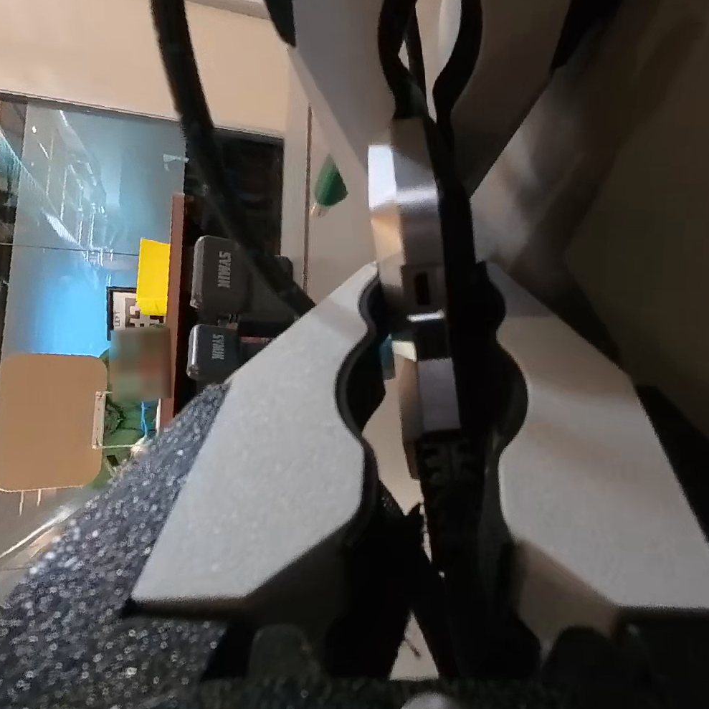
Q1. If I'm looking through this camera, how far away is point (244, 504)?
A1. In this image, the depth of point (244, 504) is roughly 7.8 centimeters.

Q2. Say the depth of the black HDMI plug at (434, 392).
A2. The black HDMI plug at (434, 392) appears at a camera distance of 11.5 centimeters.

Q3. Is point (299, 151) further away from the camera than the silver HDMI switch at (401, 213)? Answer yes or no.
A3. Yes.

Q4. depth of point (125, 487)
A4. In camera coordinates, point (125, 487) has a depth of 8.2 centimeters.

